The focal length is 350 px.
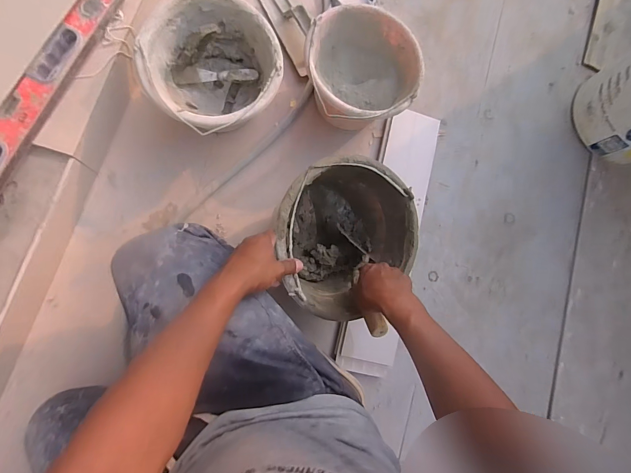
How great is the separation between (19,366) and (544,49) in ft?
4.568

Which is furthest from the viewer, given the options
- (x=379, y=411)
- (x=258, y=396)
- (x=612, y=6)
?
(x=612, y=6)

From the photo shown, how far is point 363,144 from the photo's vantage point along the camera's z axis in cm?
83.0

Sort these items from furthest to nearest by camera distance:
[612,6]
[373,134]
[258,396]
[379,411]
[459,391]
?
[612,6], [373,134], [379,411], [258,396], [459,391]

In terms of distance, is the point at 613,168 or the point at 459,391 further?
the point at 613,168

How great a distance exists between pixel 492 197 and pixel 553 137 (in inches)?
9.37

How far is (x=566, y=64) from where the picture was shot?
907mm

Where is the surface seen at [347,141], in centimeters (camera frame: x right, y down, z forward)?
(7.8, -23.1, 83.7)

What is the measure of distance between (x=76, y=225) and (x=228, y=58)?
18.18 inches

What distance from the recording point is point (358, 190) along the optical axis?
70.1 centimetres

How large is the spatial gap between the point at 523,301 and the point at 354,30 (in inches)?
28.66

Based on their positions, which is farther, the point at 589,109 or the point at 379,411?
the point at 589,109

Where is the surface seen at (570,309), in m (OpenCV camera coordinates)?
(0.626, 0.178, 0.829)

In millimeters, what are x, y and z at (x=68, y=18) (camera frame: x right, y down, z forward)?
(-433, -384, 626)

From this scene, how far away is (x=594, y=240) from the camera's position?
2.856 feet

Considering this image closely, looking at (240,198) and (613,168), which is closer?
(240,198)

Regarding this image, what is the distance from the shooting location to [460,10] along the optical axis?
89.7cm

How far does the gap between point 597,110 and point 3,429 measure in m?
1.438

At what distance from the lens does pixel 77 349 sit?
0.699 metres

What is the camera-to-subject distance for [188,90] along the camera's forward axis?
2.346 feet

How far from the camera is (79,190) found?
699mm

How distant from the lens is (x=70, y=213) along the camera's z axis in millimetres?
695

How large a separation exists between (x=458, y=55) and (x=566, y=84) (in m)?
0.306
